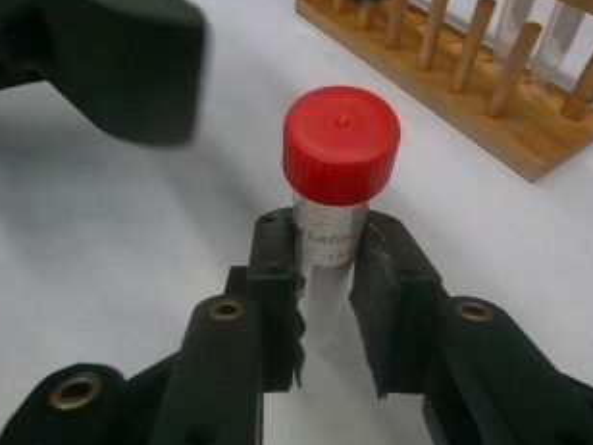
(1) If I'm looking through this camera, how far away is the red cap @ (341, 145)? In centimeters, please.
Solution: ~6 centimeters
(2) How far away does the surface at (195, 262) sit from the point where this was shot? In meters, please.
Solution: ~0.22 meters
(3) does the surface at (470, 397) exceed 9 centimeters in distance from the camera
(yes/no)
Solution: no
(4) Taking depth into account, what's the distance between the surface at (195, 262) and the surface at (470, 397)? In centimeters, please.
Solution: ~18 centimeters
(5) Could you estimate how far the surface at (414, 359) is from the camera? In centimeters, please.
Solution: ~8 centimeters
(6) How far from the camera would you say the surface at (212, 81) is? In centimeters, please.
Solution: ~31 centimeters
